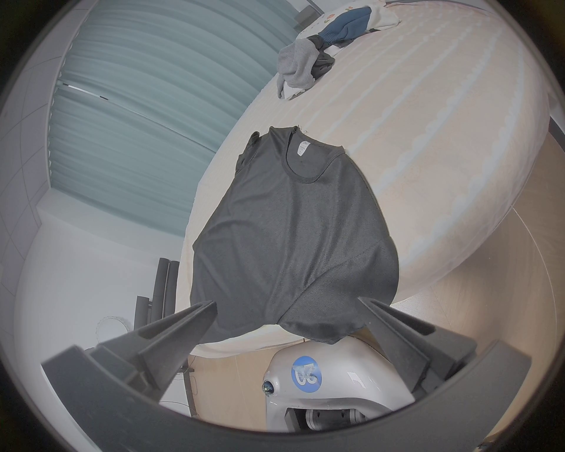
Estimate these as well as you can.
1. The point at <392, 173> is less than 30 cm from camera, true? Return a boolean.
true
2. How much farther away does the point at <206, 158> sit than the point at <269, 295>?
around 132.7 cm
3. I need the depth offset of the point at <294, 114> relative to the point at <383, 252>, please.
around 22.6 cm
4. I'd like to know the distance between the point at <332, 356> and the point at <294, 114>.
around 60.1 cm
